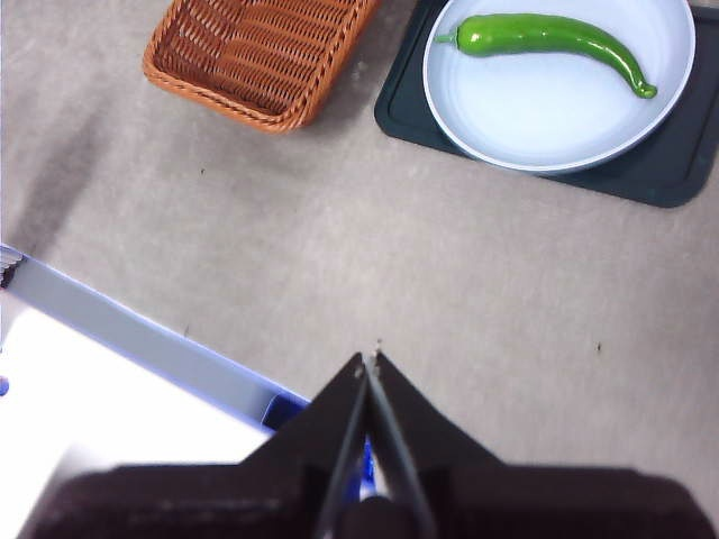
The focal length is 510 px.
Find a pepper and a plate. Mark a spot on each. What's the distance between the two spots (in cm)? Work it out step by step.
Pepper: at (500, 33), depth ≈ 40.9 cm
Plate: at (553, 112), depth ≈ 41.1 cm
Difference in the image plane ≈ 7.7 cm
Depth difference = 41.1 - 40.9 = 0.2 cm
Total distance = √(difference in the image plane² + depth difference²) = √(7.7² + 0.2²) = 7.7 cm
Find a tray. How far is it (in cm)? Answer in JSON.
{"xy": [663, 173], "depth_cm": 37.8}
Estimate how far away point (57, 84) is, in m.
0.601
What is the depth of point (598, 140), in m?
0.391
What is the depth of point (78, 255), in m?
0.528
